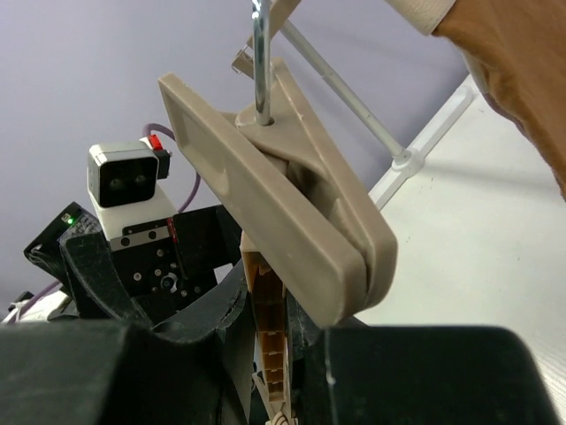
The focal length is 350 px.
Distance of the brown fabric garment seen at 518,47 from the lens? 12.2 cm
